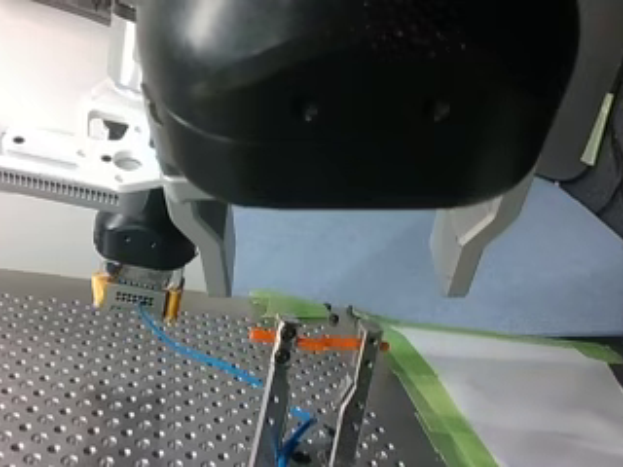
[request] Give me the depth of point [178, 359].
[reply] 47.7 centimetres.
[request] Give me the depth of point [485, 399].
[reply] 53.1 centimetres.
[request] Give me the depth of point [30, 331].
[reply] 47.0 centimetres.
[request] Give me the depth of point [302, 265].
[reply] 76.0 centimetres.
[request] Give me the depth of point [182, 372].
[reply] 45.7 centimetres.
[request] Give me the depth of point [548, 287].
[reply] 83.8 centimetres.
